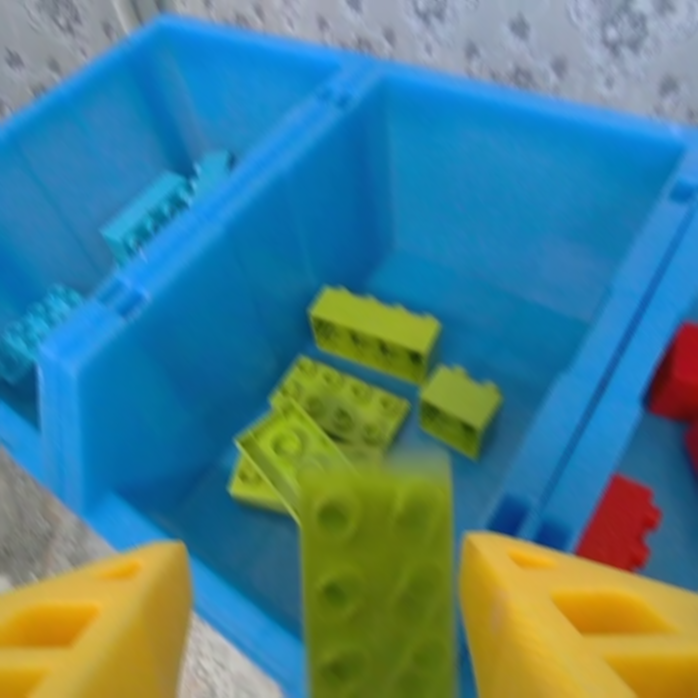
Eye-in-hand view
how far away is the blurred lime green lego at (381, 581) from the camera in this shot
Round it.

About 10 cm

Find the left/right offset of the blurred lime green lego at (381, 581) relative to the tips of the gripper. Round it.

Right 1 cm

